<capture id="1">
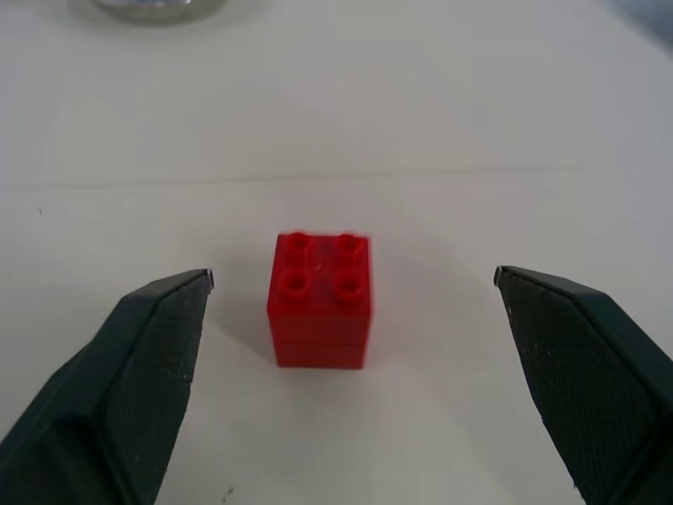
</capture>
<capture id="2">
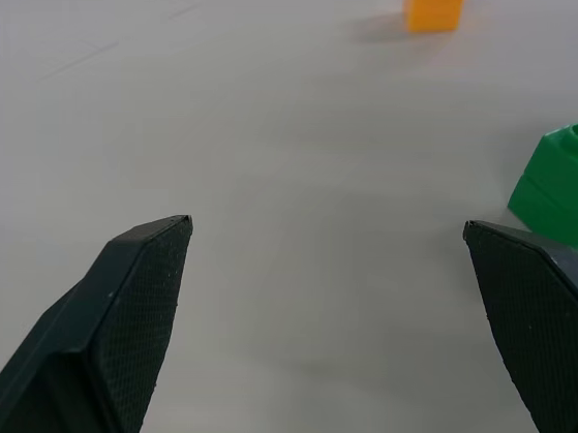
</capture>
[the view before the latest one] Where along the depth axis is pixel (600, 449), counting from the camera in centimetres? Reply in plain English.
That's 6.6 centimetres.
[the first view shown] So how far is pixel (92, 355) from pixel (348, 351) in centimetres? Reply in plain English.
Straight line: 9.2 centimetres.
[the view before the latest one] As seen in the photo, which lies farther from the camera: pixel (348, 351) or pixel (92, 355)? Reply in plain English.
Pixel (348, 351) is deeper.
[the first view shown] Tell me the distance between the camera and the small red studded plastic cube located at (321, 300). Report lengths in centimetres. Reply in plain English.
It's 12.8 centimetres away.
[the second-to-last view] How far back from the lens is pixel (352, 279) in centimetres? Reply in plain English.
Around 12.9 centimetres.
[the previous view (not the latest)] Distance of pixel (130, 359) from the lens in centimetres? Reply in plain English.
Roughly 6.2 centimetres.
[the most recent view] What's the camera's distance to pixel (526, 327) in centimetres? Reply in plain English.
Maybe 7.3 centimetres.
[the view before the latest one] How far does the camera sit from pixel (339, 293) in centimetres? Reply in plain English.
Close to 12.4 centimetres.
